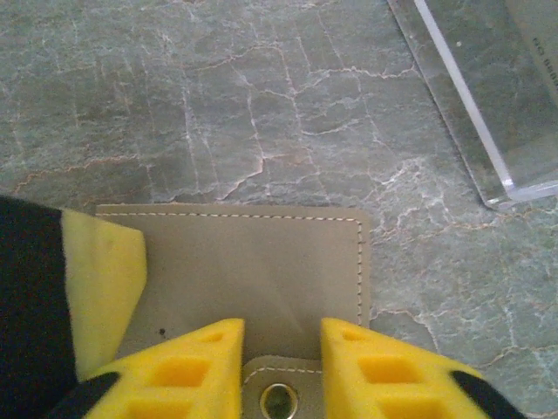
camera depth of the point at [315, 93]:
11.1 cm
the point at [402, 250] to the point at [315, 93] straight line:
5.8 cm
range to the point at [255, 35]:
11.3 cm
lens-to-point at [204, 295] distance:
9.7 cm
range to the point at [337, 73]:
11.1 cm
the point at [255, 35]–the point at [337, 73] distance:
3.1 cm
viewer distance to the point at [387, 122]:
11.0 cm
